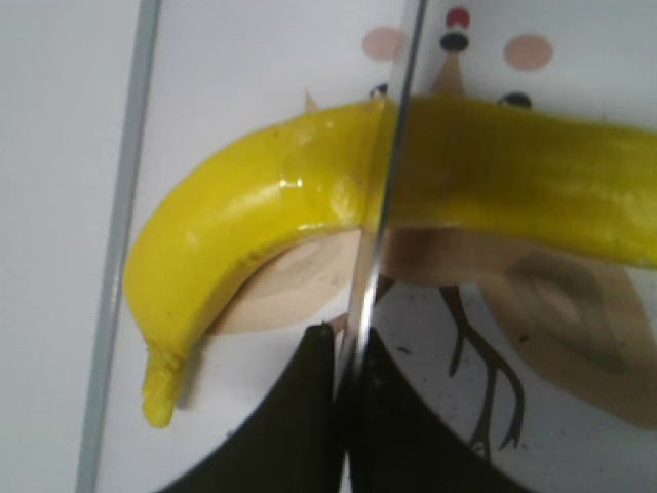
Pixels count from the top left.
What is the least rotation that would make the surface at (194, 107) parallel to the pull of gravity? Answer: 88°
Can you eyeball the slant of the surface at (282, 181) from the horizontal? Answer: 6°
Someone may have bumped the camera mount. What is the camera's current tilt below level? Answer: 75°
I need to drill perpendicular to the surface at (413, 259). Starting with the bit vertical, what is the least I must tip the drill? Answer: 0°
